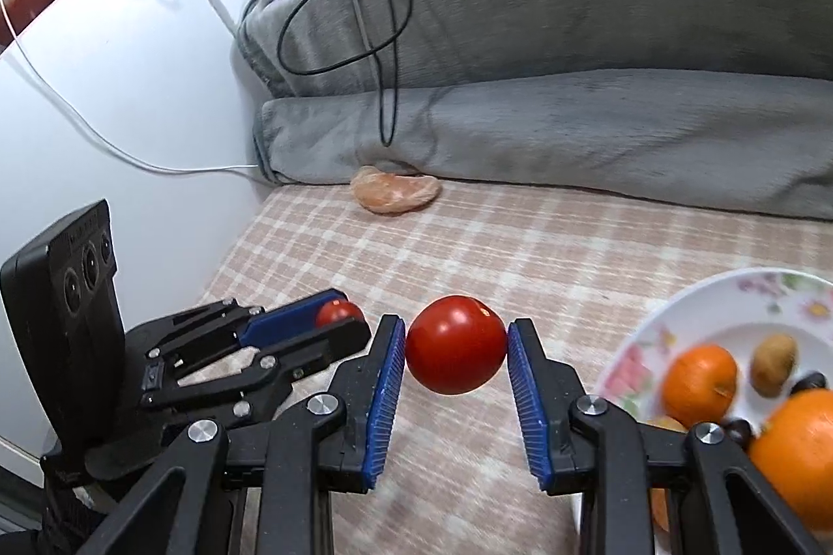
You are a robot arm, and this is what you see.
Is less or more of the plate at (733, 308) found on the photo's left half than on its right half?
A: more
B: less
B

Is the left half of the image free of the part of the plate at (733, 308)?
A: yes
B: no
A

